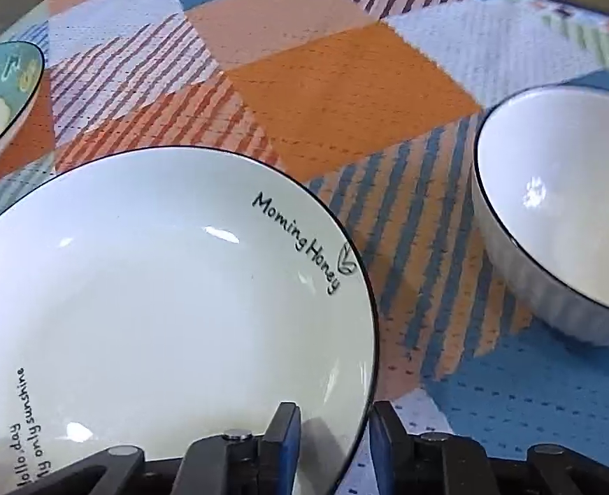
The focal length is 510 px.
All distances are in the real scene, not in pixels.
Query: how far is it pixel (417, 203) to pixel (367, 257)
Result: 4.0 centimetres
Query: How far do you reckon pixel (108, 159) is from pixel (534, 95)?
Result: 19.1 centimetres
Query: quick q: pixel (367, 257) under 60 centimetres from the cam?
Result: yes
